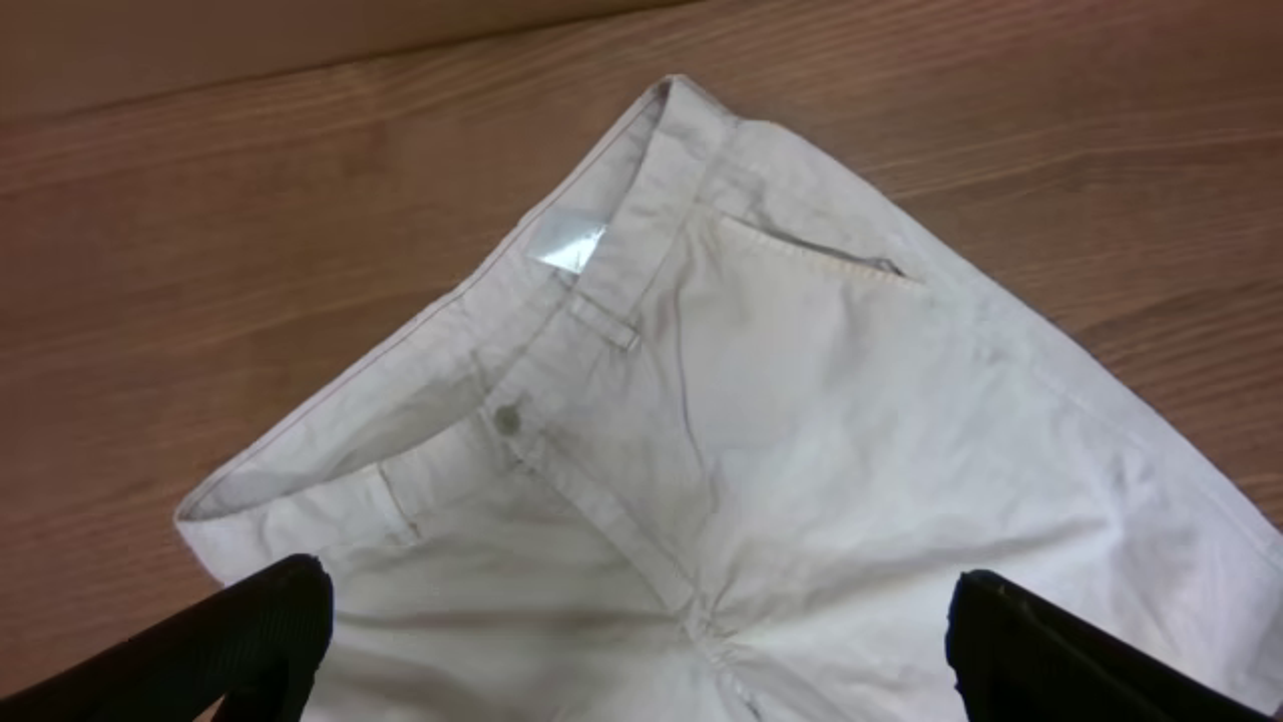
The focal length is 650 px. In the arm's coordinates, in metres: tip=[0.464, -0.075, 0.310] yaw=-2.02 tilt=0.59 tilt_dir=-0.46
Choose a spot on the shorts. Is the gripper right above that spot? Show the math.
Shorts: pixel (648, 488)
Where the gripper would land: (637, 481)
Error right in the picture ≈ 0.007 m
Error up in the picture ≈ -0.003 m
Picture right, in the arm's axes = (cos(yaw), sin(yaw)) = (cos(-2.02), sin(-2.02)) = (-0.434, -0.901)
Picture up, in the arm's axes = (-sin(yaw), cos(yaw)) = (0.901, -0.434)
Move = error right · picture right + error up · picture up = 0.007 · (-0.434, -0.901) + (-0.003) · (0.901, -0.434) = (-0.006, -0.005) m
Target = tip + move = (0.464, -0.075) + (-0.006, -0.005) = (0.458, -0.080) m
Length of the move = √((-0.006)² + (-0.005)²) = 0.008 m
Lined up (within 0.02 m)? 0.008 < 0.02, so yes
